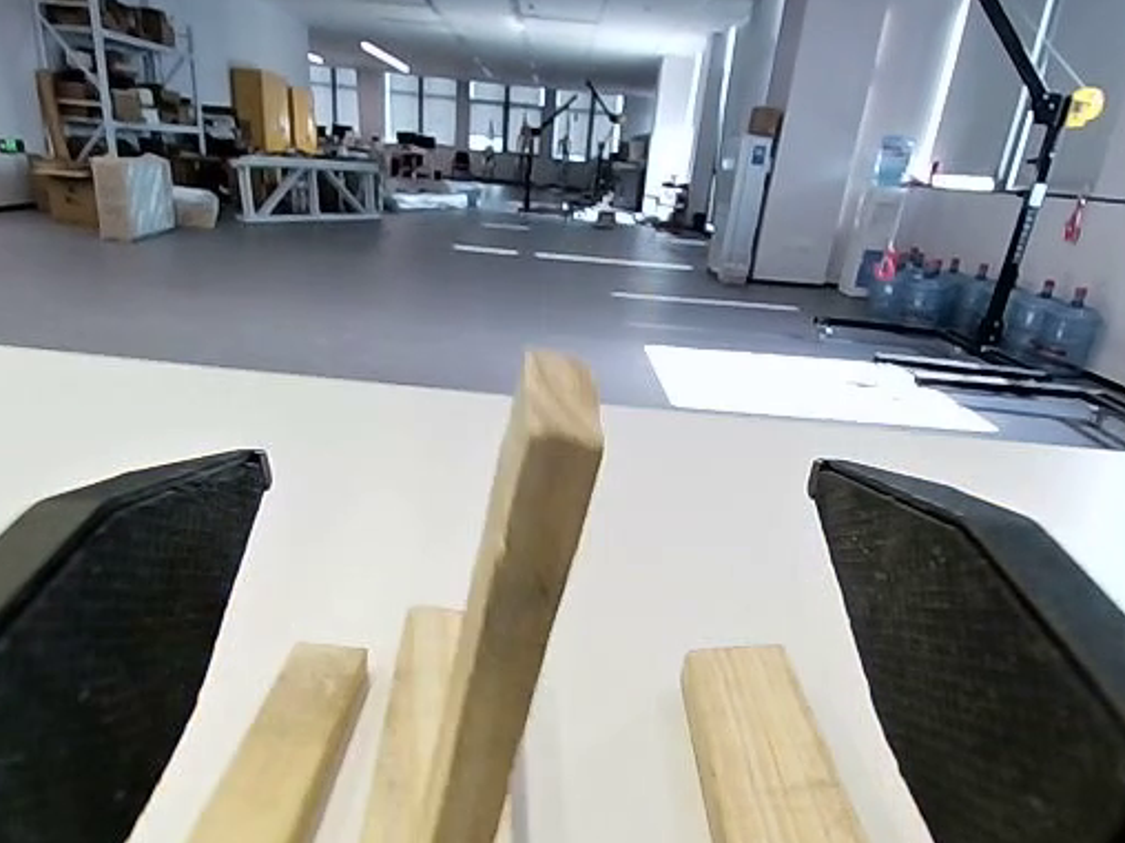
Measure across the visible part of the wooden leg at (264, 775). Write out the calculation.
Real size ≈ 2.6 cm
Endpoints: (233, 760), (321, 802)
Size in pixels = √((321 - 233)² + (802 - 760)²) = 98 px
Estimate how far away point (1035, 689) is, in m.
0.055
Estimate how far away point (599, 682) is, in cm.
23.8
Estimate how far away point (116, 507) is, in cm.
6.6
